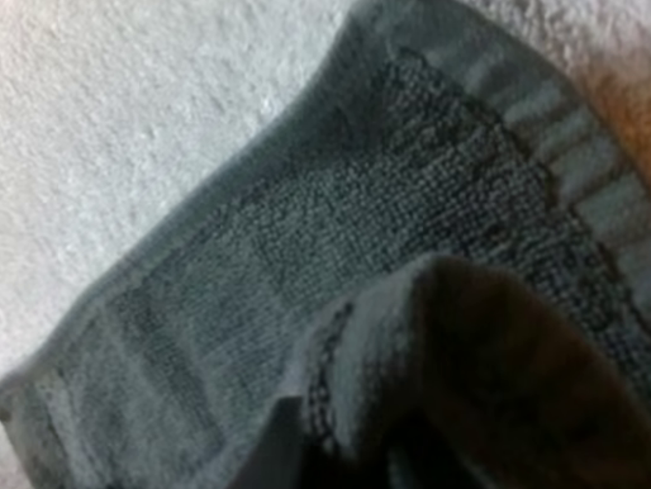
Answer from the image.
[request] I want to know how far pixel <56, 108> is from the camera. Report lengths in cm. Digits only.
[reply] 23.6
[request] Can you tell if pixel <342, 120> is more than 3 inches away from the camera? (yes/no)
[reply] Yes.
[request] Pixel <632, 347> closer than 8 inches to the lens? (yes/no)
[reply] Yes.
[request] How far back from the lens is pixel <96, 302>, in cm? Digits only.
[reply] 19.3
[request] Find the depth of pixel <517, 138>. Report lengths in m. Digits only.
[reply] 0.110
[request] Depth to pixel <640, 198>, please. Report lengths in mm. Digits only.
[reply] 101
